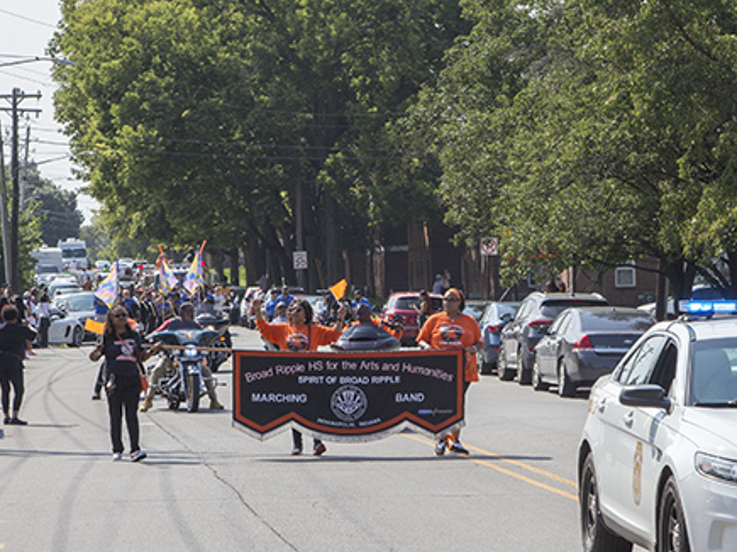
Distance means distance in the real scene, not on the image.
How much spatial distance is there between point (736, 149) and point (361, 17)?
38792mm

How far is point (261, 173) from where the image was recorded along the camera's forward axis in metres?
66.9

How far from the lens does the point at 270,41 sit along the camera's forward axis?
65.4 meters

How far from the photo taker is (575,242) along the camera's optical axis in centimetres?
3715

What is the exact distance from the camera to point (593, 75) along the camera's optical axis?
36661 mm

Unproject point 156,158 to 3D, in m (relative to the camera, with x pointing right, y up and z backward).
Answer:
(-8.20, 4.56, -65.12)

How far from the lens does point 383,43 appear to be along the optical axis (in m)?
66.3

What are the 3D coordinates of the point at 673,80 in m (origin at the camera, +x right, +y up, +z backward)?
(5.37, 3.45, -29.27)

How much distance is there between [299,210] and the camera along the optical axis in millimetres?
69546

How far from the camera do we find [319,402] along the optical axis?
19.5 meters

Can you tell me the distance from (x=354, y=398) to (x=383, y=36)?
48167 mm

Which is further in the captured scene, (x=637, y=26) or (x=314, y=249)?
(x=314, y=249)

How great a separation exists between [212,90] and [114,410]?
48075 millimetres

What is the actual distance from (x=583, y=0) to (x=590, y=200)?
6.09 metres

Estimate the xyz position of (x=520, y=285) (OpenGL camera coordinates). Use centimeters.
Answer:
(595, -36, -6508)

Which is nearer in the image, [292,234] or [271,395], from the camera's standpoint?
[271,395]

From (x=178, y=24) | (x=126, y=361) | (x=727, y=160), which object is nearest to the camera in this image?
(x=126, y=361)

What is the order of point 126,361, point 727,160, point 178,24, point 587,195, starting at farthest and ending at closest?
point 178,24, point 587,195, point 727,160, point 126,361

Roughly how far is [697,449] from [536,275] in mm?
42208

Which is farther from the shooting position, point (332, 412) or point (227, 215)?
point (227, 215)

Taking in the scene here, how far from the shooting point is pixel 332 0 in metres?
64.9

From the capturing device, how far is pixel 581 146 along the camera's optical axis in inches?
1370

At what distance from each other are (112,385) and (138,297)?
34.6m
